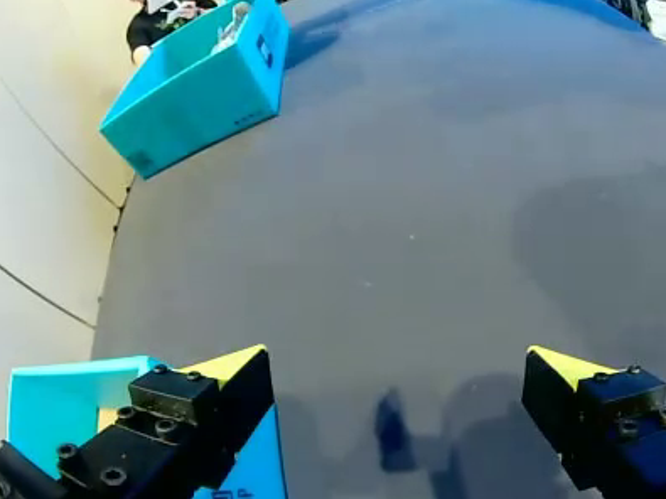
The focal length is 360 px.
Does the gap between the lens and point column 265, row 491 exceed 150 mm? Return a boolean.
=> true
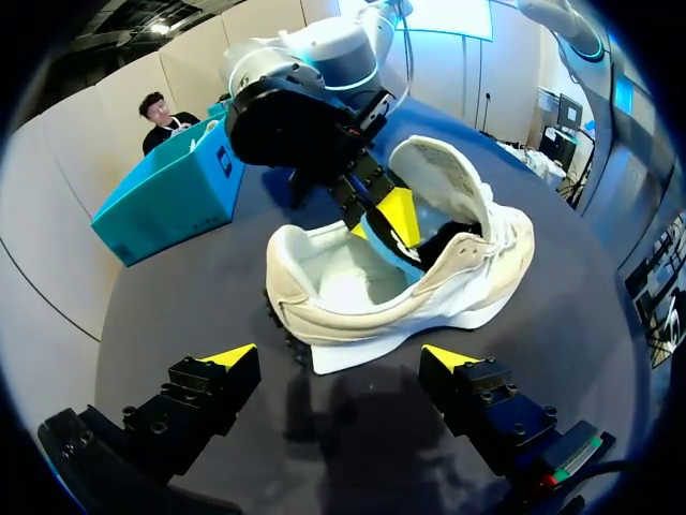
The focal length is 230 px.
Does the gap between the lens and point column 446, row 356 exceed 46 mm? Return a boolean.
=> true
